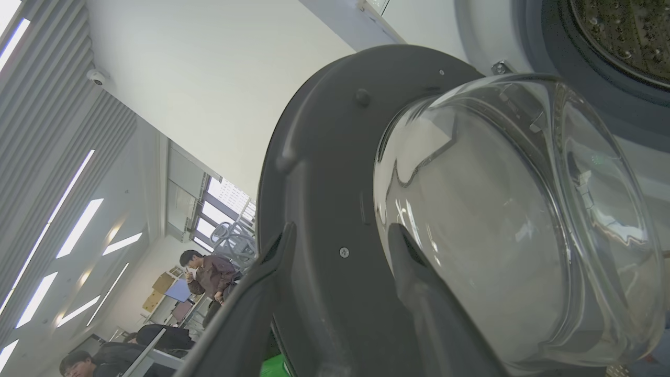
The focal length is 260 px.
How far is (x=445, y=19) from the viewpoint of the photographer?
323 millimetres

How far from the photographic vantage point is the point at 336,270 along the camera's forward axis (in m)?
0.174

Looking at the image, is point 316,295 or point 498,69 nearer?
point 316,295

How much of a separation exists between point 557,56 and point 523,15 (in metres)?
0.080

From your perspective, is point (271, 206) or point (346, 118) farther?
point (346, 118)

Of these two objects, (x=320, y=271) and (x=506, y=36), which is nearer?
(x=320, y=271)

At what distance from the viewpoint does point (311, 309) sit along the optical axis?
16.5 cm

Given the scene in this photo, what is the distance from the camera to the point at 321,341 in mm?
164

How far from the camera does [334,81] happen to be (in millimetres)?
225

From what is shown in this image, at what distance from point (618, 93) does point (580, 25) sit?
0.096 metres

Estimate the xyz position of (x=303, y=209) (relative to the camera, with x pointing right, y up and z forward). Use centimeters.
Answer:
(-2.2, -1.5, 18.0)

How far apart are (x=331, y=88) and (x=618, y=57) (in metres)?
0.370

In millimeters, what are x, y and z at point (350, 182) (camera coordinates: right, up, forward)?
(12, 4, 202)

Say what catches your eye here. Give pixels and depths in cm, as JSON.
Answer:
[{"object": "half-open washing machine door", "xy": [335, 130], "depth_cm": 21.0}]

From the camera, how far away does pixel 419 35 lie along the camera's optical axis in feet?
1.265

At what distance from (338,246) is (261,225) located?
0.057 m

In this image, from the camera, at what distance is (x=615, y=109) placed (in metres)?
0.292

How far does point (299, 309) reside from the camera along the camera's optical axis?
170 millimetres
